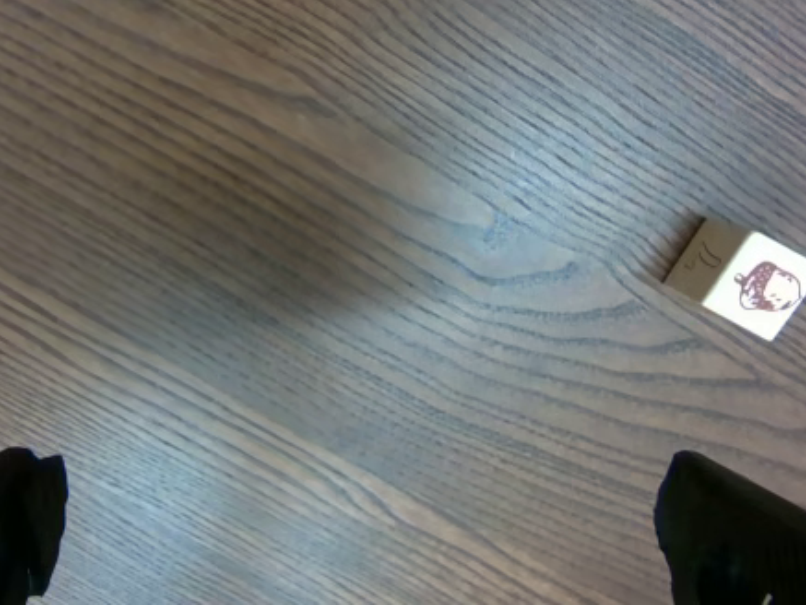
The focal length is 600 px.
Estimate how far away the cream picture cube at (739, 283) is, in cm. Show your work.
True size ≈ 3.0 cm
Edges: (722, 316), (764, 237)
Apparent size = √((764 − 722)² + (316 − 237)²) = 89 px
Depth = focal length × true size ÷ apparent size = 600 × 3.0 ÷ 89 = 20.2 cm
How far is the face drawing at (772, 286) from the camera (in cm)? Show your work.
True size ≈ 2.0 cm
Edges: (742, 286), (799, 286)
Apparent size = 799 − 742 = 57 px
Depth = focal length × true size ÷ apparent size = 600 × 2.0 ÷ 57 = 21.1 cm
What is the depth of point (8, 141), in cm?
22.8
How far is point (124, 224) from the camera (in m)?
0.23
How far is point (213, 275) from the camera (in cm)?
23.9
